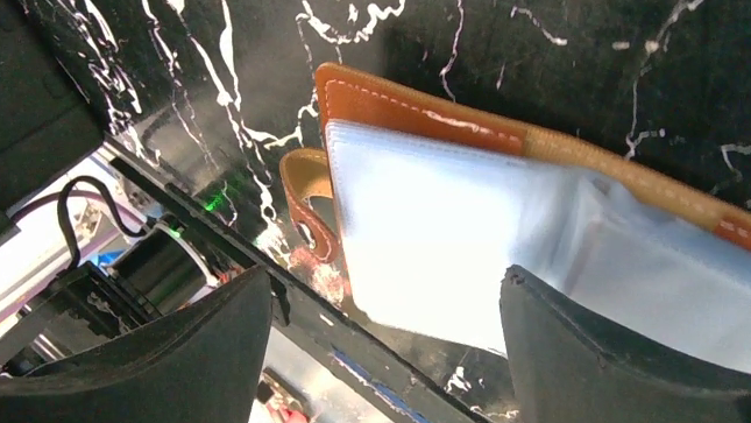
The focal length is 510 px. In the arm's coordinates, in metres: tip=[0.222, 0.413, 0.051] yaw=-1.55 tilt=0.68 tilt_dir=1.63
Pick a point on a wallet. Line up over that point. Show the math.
Wallet: at (474, 194)
Where the gripper would land: (403, 252)
Gap right in the picture ≈ 0.016 m
Gap up in the picture ≈ 0.032 m
Picture right, in the arm's axes = (cos(yaw), sin(yaw)) = (cos(-1.55), sin(-1.55)) = (0.021, -1.000)
Picture up, in the arm's axes = (-sin(yaw), cos(yaw)) = (1.000, 0.021)
Move = gap right × picture right + gap up × picture up = 0.016 × (0.021, -1.000) + 0.032 × (1.000, 0.021) = (0.032, -0.015) m
New position = tip + move = (0.222, 0.413) + (0.032, -0.015) = (0.254, 0.398) m
Distance to move = √(0.032² + (-0.015)²) = 0.035 m
Already lined up (within 0.02 m)? 0.035 ≥ 0.02, so no
